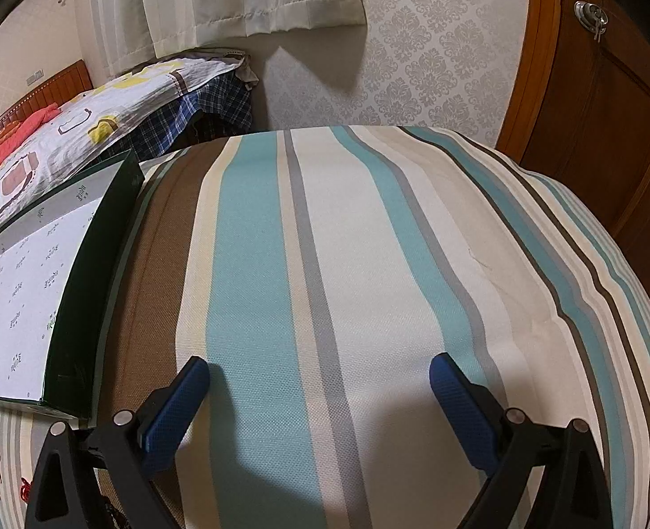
depth of pixel (300, 83)
[inches] Answer in JSON.
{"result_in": 25.3}
depth of pixel (294, 363)
[inches] Answer in JSON.
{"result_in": 4.3}
depth of pixel (160, 90)
[inches] Answer in JSON.
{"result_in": 19.9}
